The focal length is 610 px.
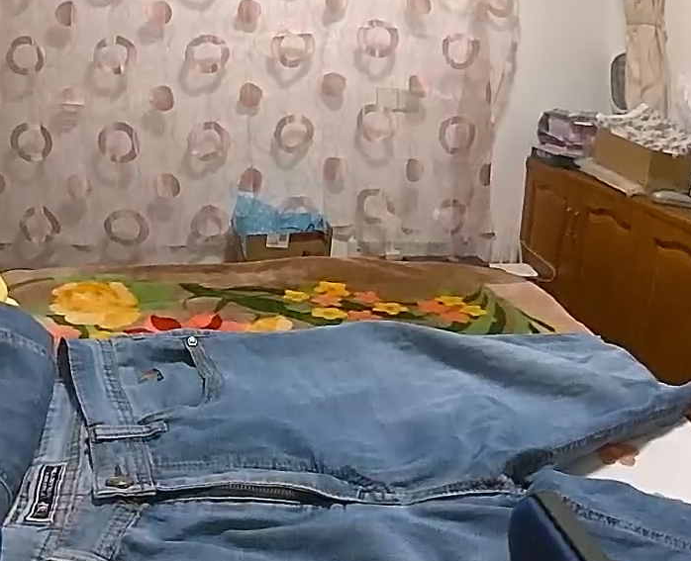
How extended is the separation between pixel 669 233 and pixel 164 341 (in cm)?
161.3

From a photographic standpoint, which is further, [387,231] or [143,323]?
[387,231]

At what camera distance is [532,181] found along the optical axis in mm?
2429

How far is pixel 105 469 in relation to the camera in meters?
0.364

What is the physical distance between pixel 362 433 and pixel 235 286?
3.442ft

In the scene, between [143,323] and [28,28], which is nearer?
[143,323]

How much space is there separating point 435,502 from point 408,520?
1.16 inches

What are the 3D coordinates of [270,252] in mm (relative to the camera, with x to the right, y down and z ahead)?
(-245, -92, 2010)

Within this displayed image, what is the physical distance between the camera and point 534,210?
2424 mm

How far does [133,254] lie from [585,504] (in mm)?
2048

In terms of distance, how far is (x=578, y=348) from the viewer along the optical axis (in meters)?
0.579

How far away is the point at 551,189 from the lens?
7.499 ft

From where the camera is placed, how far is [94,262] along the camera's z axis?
2131 millimetres

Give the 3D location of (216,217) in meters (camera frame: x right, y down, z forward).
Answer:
(-0.467, -0.235, 2.199)

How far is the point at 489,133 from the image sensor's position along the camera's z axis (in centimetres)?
233.7

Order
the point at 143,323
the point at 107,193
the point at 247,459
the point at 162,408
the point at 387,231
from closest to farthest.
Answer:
the point at 247,459, the point at 162,408, the point at 143,323, the point at 107,193, the point at 387,231

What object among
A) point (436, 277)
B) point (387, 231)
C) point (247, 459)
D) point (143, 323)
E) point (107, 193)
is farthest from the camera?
point (387, 231)

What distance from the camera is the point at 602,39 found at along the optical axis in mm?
2348

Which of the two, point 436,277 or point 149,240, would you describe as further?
point 149,240

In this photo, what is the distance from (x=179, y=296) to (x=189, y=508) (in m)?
1.054

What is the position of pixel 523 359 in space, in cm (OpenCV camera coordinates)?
(15.9, 6.7, 52.6)

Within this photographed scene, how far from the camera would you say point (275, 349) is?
0.530 m

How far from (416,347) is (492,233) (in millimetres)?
2004
